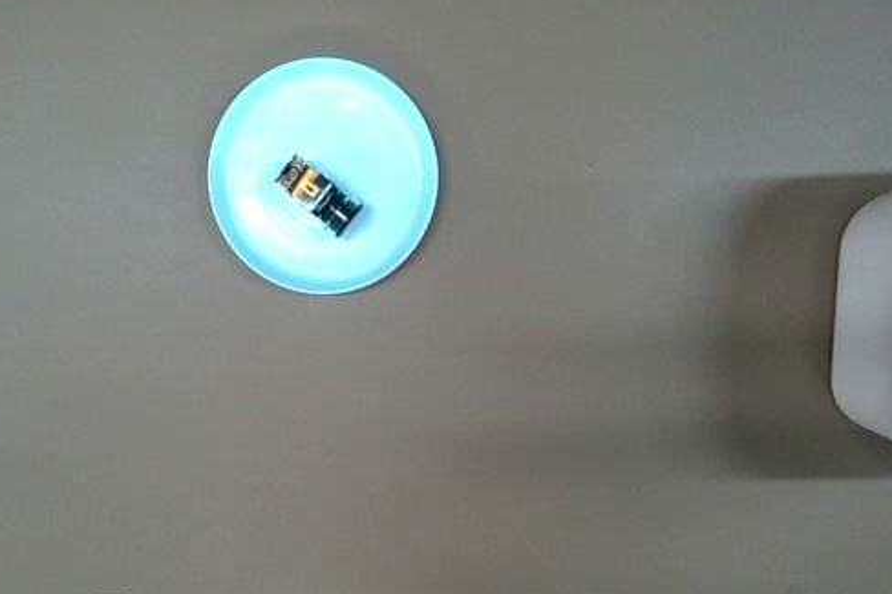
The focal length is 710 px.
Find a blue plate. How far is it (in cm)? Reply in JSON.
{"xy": [381, 229], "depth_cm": 58.4}
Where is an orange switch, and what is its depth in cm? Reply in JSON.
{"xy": [318, 196], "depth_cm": 54.9}
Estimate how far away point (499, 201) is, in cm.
58.5
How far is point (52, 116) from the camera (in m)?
0.58
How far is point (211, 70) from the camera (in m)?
0.57
